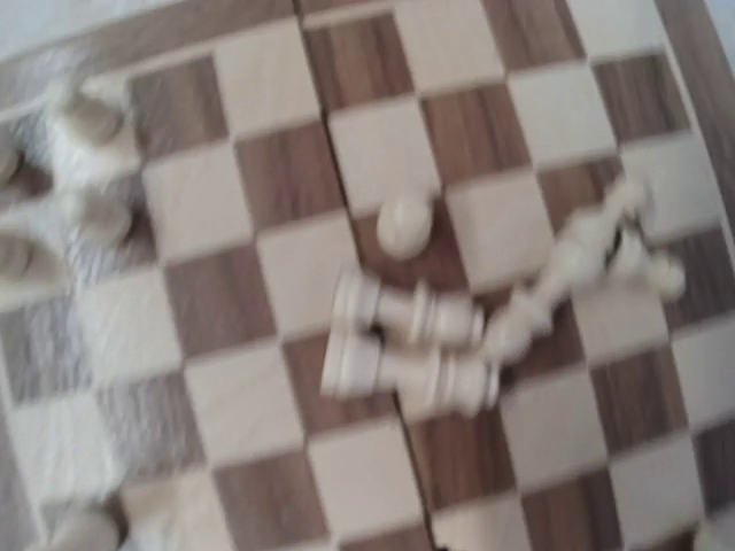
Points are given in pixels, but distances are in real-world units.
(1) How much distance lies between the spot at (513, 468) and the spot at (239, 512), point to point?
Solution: Straight line: 83 millimetres.
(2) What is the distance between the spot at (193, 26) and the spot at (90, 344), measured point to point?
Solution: Close to 106 millimetres.
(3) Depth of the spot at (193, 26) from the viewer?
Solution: Depth: 177 millimetres.
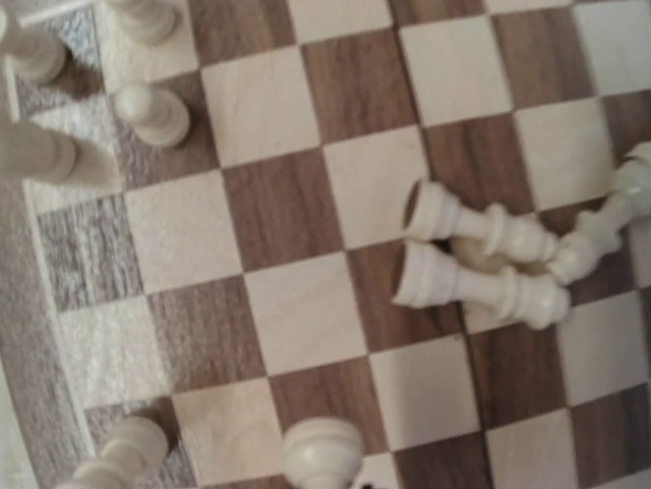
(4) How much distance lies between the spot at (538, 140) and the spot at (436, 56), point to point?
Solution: Straight line: 39 millimetres.
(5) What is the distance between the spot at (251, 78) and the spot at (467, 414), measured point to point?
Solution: Close to 117 millimetres.
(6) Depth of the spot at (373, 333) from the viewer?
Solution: Depth: 147 millimetres.
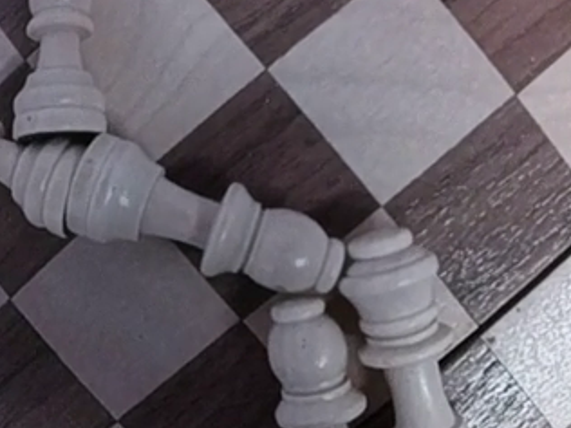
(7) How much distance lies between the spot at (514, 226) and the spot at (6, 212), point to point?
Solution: Straight line: 90 millimetres.
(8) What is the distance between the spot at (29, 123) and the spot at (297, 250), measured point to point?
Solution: Close to 45 millimetres.
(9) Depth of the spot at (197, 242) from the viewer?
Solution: Depth: 97 millimetres.
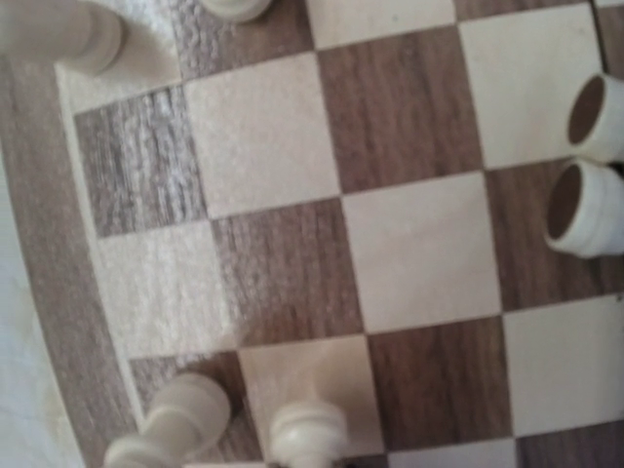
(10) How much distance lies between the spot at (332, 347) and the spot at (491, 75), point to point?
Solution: Straight line: 67 millimetres.
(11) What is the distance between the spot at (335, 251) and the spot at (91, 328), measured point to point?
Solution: Close to 66 millimetres.
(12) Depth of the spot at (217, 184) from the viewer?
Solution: Depth: 108 millimetres.
